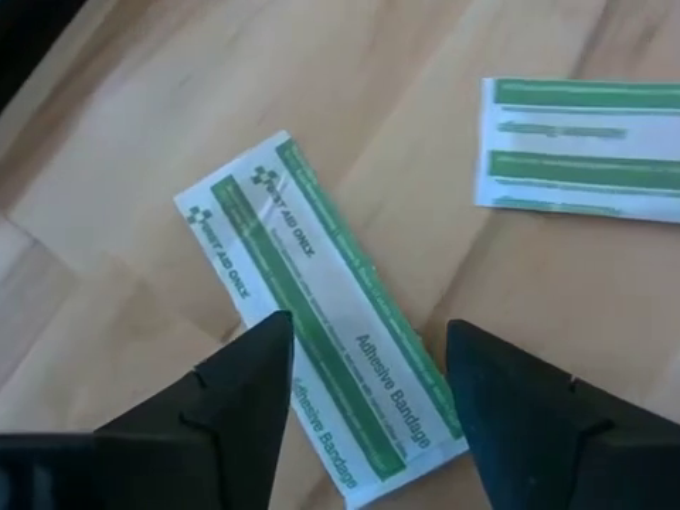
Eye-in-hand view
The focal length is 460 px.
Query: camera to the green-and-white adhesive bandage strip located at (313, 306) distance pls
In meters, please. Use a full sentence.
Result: From the lens, the green-and-white adhesive bandage strip located at (313, 306) is about 0.116 meters away.
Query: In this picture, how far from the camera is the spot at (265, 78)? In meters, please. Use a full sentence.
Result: The depth of the spot at (265, 78) is 0.132 meters.
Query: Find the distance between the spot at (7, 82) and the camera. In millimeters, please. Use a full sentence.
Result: The camera sees the spot at (7, 82) at a depth of 138 millimeters.
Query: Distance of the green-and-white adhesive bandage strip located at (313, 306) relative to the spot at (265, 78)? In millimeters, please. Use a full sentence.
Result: The spot at (265, 78) and the green-and-white adhesive bandage strip located at (313, 306) are 68 millimeters apart.
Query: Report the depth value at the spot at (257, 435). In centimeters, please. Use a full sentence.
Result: The z-distance from the camera to the spot at (257, 435) is 8.5 centimeters.
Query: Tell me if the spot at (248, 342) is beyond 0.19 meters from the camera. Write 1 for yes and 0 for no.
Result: 0
